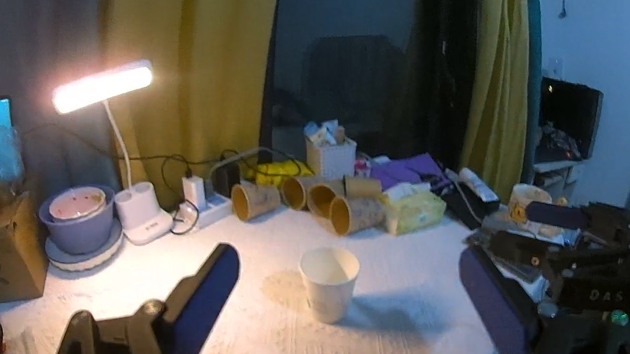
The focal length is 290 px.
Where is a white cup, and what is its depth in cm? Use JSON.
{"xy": [329, 270], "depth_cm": 36.4}
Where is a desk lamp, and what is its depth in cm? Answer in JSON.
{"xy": [142, 219], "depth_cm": 45.3}
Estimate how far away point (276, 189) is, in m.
0.594
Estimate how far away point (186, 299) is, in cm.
7.4
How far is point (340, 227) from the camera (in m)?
0.543
